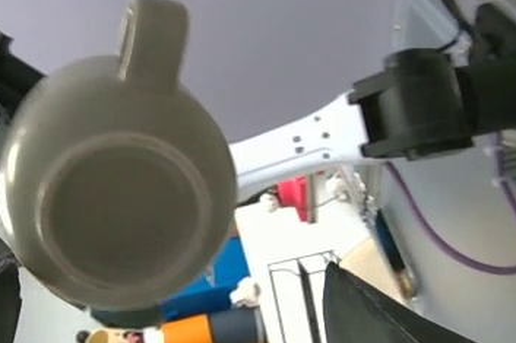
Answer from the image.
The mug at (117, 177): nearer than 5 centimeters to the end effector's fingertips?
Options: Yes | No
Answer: Yes
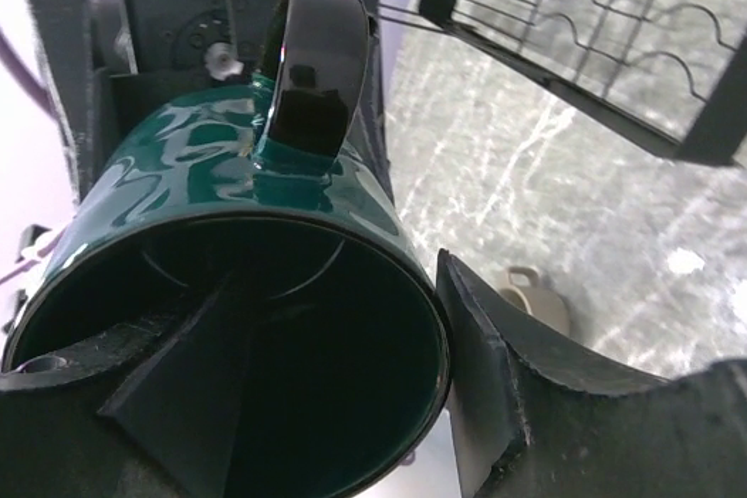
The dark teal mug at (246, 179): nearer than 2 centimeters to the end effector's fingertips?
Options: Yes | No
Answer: No
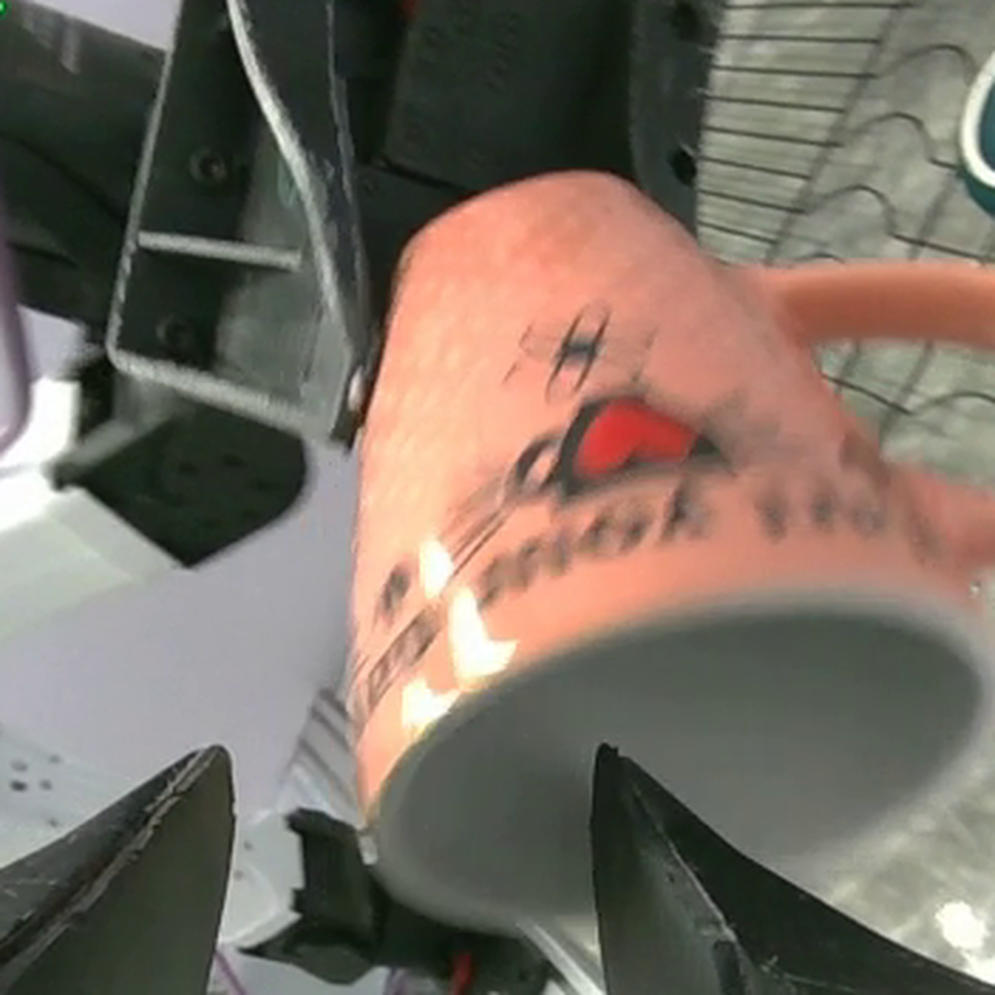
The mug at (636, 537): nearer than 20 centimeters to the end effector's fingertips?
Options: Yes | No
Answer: Yes
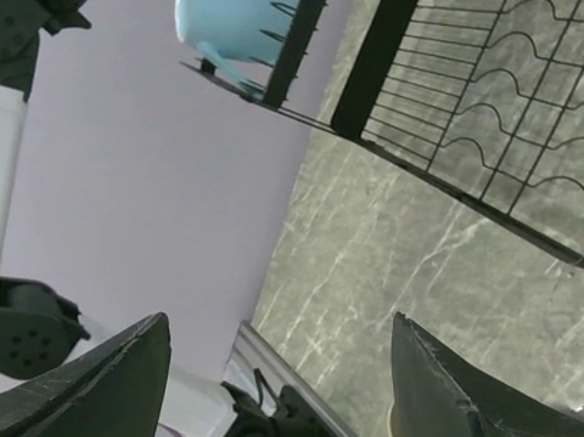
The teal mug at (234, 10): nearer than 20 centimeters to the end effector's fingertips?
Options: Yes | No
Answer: No
